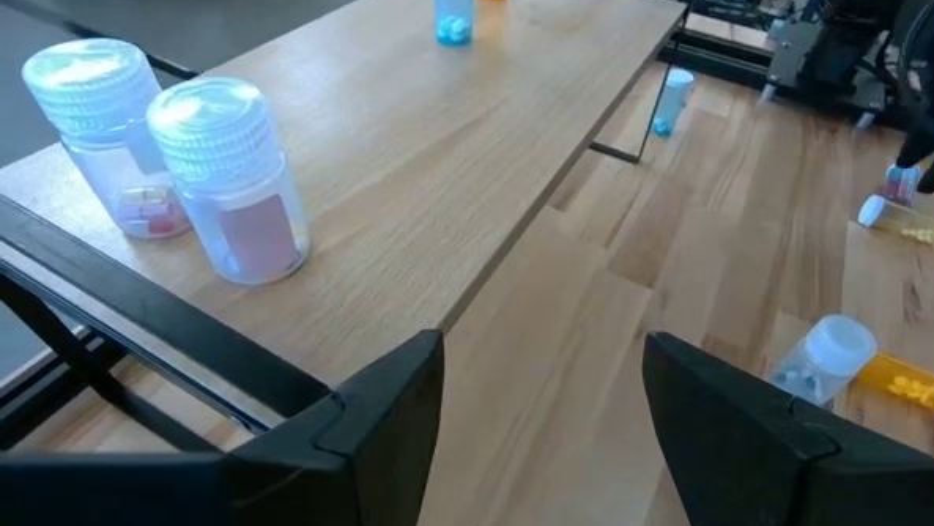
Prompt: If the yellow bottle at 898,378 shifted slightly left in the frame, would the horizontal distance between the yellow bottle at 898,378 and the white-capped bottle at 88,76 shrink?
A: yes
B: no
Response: A

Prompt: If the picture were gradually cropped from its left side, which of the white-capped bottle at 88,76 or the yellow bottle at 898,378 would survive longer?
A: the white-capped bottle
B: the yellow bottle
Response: B

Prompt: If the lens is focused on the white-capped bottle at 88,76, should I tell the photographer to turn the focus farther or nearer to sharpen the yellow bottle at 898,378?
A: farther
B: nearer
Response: A

